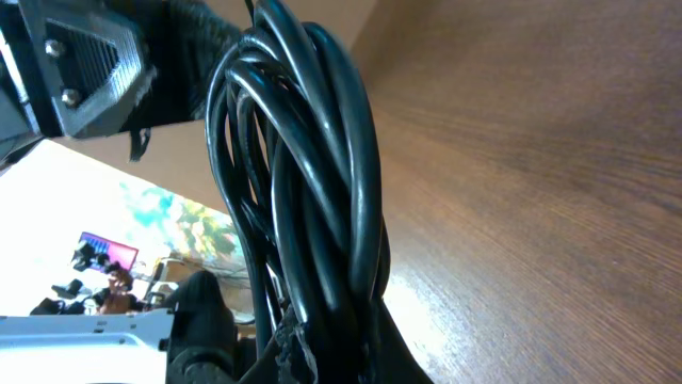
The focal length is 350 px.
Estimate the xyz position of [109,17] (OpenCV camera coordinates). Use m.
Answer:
(-0.088, -0.066, 0.131)

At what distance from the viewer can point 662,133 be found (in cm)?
21.9

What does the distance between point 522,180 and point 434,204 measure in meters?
0.099

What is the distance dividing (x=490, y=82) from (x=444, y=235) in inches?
7.01

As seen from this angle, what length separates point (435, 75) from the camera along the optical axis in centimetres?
48.2

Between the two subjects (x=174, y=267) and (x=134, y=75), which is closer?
(x=134, y=75)

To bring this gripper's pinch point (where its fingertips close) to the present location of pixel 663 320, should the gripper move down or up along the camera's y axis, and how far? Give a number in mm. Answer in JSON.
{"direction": "down", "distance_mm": 34}

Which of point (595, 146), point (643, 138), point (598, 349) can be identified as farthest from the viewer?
point (595, 146)

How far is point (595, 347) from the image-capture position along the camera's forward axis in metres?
0.202

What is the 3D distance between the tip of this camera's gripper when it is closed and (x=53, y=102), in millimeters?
169

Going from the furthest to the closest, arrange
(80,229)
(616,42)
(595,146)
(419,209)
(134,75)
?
(80,229) → (419,209) → (616,42) → (595,146) → (134,75)

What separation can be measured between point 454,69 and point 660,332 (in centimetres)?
35.2

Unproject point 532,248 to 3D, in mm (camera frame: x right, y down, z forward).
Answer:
(147, 43, 260)

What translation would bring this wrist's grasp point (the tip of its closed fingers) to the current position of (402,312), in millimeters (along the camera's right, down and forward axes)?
(64, 87, 251)

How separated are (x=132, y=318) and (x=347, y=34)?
757 millimetres

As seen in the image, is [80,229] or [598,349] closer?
[598,349]

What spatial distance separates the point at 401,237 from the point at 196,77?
11.07 inches

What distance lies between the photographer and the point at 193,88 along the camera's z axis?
192 millimetres

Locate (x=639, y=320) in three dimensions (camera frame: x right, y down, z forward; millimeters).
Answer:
(167, 72, 190)

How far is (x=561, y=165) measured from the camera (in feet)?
0.878

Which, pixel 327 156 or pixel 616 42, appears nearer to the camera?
pixel 327 156

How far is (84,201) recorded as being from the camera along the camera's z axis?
231.1 cm

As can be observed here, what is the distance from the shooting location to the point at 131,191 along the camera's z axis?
2414 mm

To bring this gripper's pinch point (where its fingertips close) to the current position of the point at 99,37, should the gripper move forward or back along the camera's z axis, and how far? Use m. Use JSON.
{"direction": "forward", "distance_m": 0.042}

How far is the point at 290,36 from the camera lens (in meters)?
0.078

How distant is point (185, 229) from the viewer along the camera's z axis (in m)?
2.560

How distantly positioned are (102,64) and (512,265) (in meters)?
0.287
